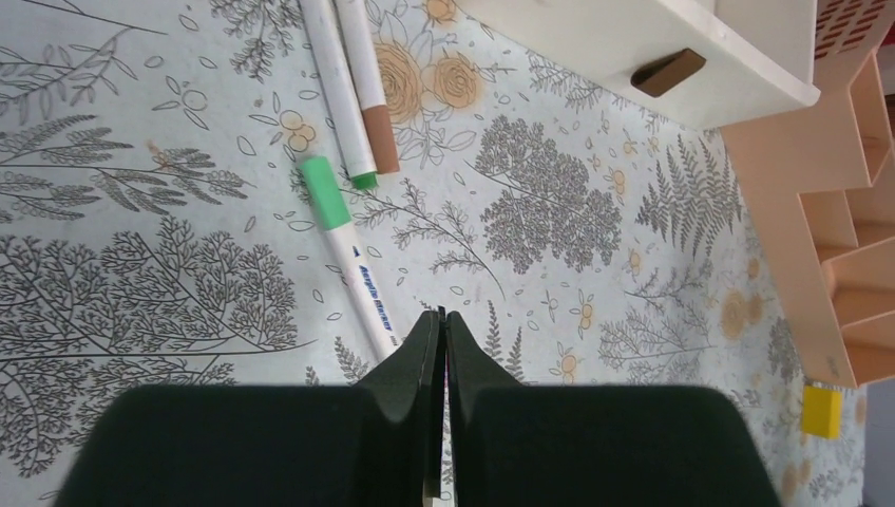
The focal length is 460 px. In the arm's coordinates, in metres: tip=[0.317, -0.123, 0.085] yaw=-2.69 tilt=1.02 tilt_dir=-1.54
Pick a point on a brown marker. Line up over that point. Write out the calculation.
Brown marker: pixel (370, 95)
Where the gripper would land: (357, 300)
Gap right in the image: about 0.000 m
Gap up in the image: about 0.092 m
Image right, in the arm's axes = (cos(yaw), sin(yaw)) = (cos(-2.69), sin(-2.69)) = (-0.900, -0.436)
Image up, in the arm's axes = (-sin(yaw), cos(yaw)) = (0.436, -0.900)
Move = gap right * image right + gap up * image up = 0.000 * (-0.900, -0.436) + 0.092 * (0.436, -0.900) = (0.040, -0.083) m
Target = tip + move = (0.317, -0.123) + (0.040, -0.083) = (0.357, -0.206) m
Distance to move = sqrt(0.040^2 + (-0.083)^2) = 0.092 m
Already lined up (within 0.02 m)? 0.092 >= 0.02, so no
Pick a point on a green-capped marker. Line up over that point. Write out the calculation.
Green-capped marker: pixel (349, 269)
Where the gripper would land: (357, 300)
Gap right in the image: about -0.005 m
Gap up in the image: about 0.015 m
Image right, in the arm's axes = (cos(yaw), sin(yaw)) = (cos(-2.69), sin(-2.69)) = (-0.900, -0.436)
Image up, in the arm's axes = (-sin(yaw), cos(yaw)) = (0.436, -0.900)
Move = gap right * image right + gap up * image up = -0.005 * (-0.900, -0.436) + 0.015 * (0.436, -0.900) = (0.011, -0.011) m
Target = tip + move = (0.317, -0.123) + (0.011, -0.011) = (0.328, -0.134) m
Distance to move = sqrt(0.011^2 + (-0.011)^2) = 0.016 m
Already lined up (within 0.02 m)? 0.016 < 0.02, so yes
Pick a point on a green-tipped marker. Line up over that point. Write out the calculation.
Green-tipped marker: pixel (337, 86)
Where the gripper would land: (357, 300)
Gap right in the image: about -0.015 m
Gap up in the image: about 0.094 m
Image right, in the arm's axes = (cos(yaw), sin(yaw)) = (cos(-2.69), sin(-2.69)) = (-0.900, -0.436)
Image up, in the arm's axes = (-sin(yaw), cos(yaw)) = (0.436, -0.900)
Move = gap right * image right + gap up * image up = -0.015 * (-0.900, -0.436) + 0.094 * (0.436, -0.900) = (0.054, -0.078) m
Target = tip + move = (0.317, -0.123) + (0.054, -0.078) = (0.371, -0.201) m
Distance to move = sqrt(0.054^2 + (-0.078)^2) = 0.095 m
Already lined up (within 0.02 m)? 0.095 >= 0.02, so no
